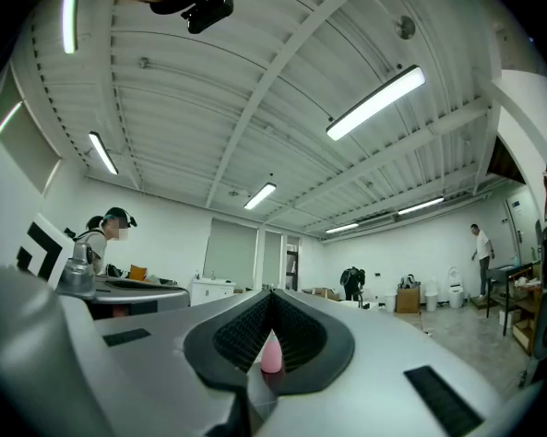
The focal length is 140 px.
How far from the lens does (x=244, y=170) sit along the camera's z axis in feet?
8.153

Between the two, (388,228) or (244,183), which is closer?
(244,183)

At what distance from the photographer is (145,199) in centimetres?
287.9

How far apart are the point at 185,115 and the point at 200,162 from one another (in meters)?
0.954

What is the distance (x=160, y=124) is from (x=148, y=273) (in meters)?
3.201

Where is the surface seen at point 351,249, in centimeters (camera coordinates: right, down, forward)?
(296.2, 115.6, 476.3)

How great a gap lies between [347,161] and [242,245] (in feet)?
11.638

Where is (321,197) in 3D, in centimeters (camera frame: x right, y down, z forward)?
(117.5, -51.2, 328.1)

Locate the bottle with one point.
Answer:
(271, 353)

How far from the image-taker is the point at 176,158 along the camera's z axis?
213.0cm

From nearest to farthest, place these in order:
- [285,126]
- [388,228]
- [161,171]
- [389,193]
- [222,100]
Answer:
[222,100], [285,126], [161,171], [389,193], [388,228]

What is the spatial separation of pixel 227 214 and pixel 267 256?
1951mm

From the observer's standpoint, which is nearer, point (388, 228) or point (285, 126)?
point (285, 126)

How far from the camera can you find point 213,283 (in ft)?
9.547

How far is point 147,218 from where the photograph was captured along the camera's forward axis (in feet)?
9.240

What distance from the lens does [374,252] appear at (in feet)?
13.330

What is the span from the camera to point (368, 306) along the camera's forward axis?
1.755 metres

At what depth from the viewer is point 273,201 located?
3517 mm
